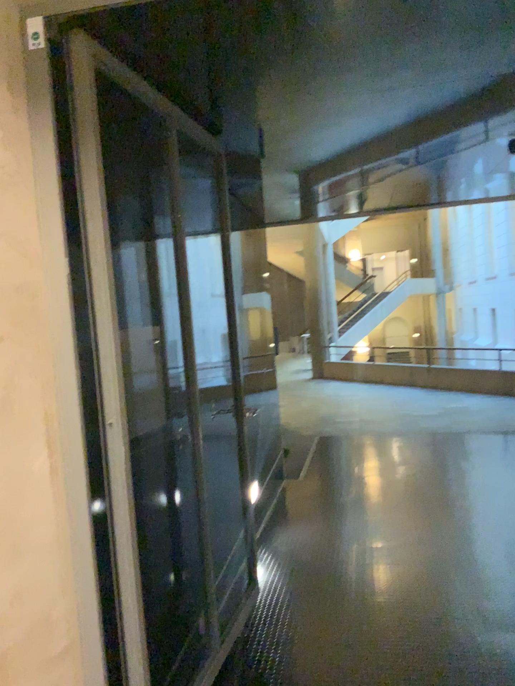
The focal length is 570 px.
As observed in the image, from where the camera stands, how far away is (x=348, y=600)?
3230mm

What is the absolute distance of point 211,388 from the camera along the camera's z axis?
314 centimetres

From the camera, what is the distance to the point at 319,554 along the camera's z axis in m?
3.87

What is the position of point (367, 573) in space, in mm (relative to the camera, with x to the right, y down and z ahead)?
(684, 1466, 3508)

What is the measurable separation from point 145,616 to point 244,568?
104 centimetres

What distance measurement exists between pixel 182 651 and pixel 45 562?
1197mm

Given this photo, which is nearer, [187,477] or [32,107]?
[32,107]

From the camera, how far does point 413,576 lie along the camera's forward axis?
336cm

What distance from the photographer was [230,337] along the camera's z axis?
10.3ft

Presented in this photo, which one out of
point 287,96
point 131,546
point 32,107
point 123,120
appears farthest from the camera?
point 287,96

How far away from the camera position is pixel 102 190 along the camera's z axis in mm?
1834

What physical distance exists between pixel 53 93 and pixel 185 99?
80cm

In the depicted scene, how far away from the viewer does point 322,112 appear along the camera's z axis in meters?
2.67

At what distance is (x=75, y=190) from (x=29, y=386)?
62 cm

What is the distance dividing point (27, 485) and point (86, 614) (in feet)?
1.55

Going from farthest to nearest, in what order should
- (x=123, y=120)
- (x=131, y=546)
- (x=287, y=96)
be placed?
1. (x=287, y=96)
2. (x=123, y=120)
3. (x=131, y=546)

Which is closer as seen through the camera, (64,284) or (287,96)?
(64,284)

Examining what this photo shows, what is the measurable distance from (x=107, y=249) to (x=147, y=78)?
754 millimetres

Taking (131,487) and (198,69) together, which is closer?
(131,487)

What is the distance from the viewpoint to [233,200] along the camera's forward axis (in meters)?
3.13

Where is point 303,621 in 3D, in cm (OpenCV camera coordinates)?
(24, 150, 298)

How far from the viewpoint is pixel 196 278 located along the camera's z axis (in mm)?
3018

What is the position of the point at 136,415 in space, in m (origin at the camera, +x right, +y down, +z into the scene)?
(-0.50, 0.33, 2.38)
